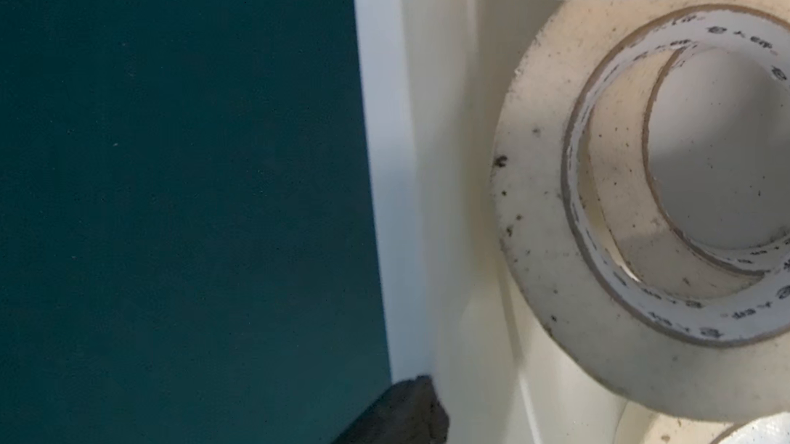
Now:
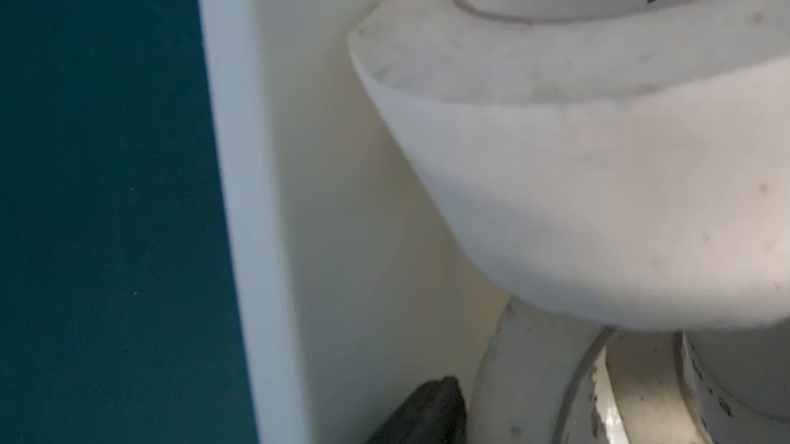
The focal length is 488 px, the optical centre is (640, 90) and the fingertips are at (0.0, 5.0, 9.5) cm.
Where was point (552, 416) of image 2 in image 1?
[565, 120]
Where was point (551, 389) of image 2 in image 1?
[564, 99]
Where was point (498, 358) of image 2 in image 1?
[525, 77]
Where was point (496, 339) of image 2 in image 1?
[523, 64]
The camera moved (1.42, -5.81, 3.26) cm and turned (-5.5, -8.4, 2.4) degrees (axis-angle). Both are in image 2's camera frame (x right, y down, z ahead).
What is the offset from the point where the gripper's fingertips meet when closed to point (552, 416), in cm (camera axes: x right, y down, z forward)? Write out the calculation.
Match in image 1: (565, 120)
Lens distortion: small
Without the rotation = (565, 120) rotated by (5.5, 8.4, -2.4) degrees = (638, 75)
Disparity in y = 75 − 416 = -341 px
Pixels from centre = 75 − 90 = -15 px
Depth = (focal length × move down − pixels from centre × move ahead) / disparity = (488 × (-5.81) − (-15) × 3.26) / (-341) = (-2835.28 − (-48.9)) / (-341) = -2786.38 / (-341) = 8.2 cm
Right of the camera ≈ -1.5 cm
Down from the camera ≈ 5.1 cm
Offset = (right, down, depth) − fingertips = (-1.5, 5.1, 8.2) − (0.0, 5.0, 9.5) = (-1.5, 0.1, -1.3) cm
Between the fingers? yes
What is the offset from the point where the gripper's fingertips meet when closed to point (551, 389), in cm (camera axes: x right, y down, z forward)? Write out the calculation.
Match in image 1: (564, 99)
Lens distortion: small
Without the rotation = (564, 99) rotated by (5.5, 8.4, -2.4) degrees = (636, 54)
Disparity in y = 54 − 389 = -335 px
Pixels from centre = 54 − 90 = -36 px
Depth = (focal length × move down − pixels from centre × move ahead) / disparity = (488 × (-5.81) − (-36) × 3.26) / (-335) = (-2835.28 − (-117.36)) / (-335) = -2717.92 / (-335) = 8.1 cm
Right of the camera ≈ -1.5 cm
Down from the camera ≈ 4.7 cm
Offset = (right, down, depth) − fingertips = (-1.5, 4.7, 8.1) − (0.0, 5.0, 9.5) = (-1.5, -0.3, -1.4) cm
Between the fingers? yes
